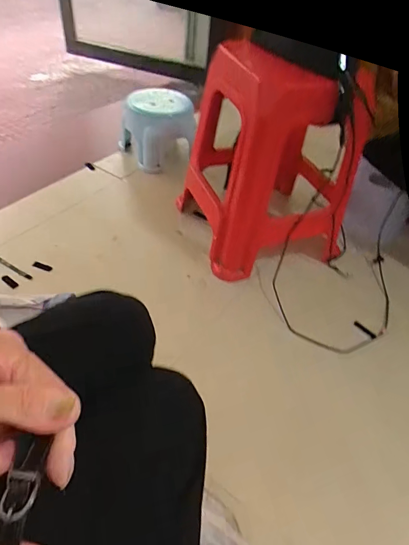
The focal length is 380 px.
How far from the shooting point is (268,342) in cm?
89.1

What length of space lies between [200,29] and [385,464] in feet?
7.850

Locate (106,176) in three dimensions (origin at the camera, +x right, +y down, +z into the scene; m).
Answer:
(-0.319, -0.311, 1.235)

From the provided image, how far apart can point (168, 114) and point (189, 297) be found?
753 millimetres

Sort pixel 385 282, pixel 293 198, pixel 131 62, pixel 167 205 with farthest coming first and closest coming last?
pixel 131 62 > pixel 293 198 > pixel 167 205 > pixel 385 282

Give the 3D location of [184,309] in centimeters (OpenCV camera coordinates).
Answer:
(-4.9, 9.2, 95.0)

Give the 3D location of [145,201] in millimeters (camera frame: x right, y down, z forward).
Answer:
(-193, -231, 1237)

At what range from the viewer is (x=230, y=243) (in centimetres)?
100.9

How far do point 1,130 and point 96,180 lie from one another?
0.512 meters

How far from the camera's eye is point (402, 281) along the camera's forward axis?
107.7 cm

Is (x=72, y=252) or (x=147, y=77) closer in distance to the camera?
(x=72, y=252)

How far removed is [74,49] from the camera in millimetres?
1633

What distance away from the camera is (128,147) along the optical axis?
146.5 centimetres

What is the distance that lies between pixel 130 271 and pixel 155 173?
458mm

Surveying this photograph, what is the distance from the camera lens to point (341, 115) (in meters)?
0.829

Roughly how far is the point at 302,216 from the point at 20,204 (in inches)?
32.13

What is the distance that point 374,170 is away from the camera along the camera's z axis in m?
1.112

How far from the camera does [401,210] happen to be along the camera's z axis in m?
1.092

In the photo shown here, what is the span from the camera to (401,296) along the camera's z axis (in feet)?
3.504

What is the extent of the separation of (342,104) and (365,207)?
0.413m

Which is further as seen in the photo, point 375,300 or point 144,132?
point 144,132

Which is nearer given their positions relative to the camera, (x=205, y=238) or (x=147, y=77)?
(x=205, y=238)

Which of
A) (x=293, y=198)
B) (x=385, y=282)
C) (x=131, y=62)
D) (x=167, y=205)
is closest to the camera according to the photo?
(x=385, y=282)
